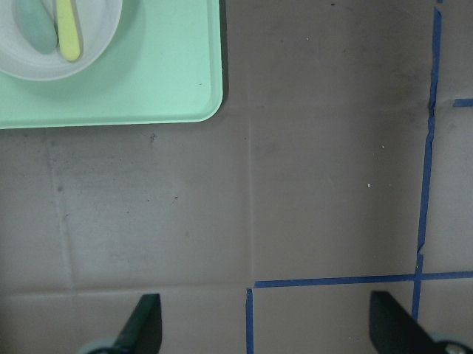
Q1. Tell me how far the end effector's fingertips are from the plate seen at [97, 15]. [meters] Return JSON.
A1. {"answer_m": 0.379}

